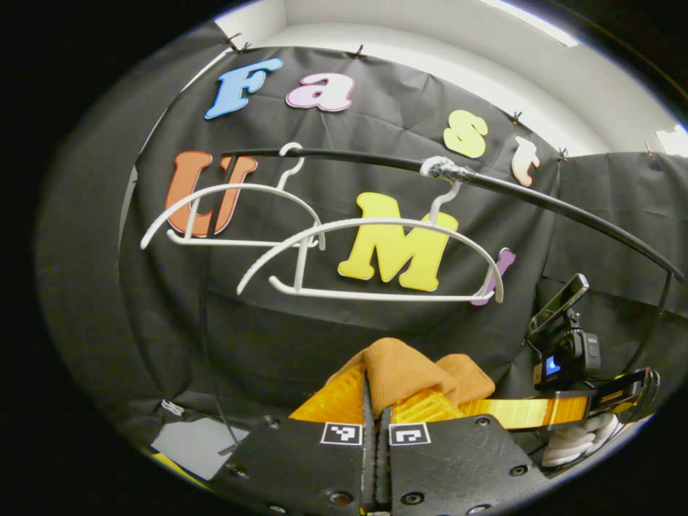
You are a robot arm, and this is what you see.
| farther of pixel (403, 365) and pixel (534, 257) | Pixel (534, 257) |
| camera range to pixel (555, 276) | 58.9 centimetres |
| pixel (446, 246) behind pixel (231, 193) (depth) | 10.0 centimetres |
| point-to-point distance pixel (448, 345)–pixel (555, 276) | 52.5 centimetres |
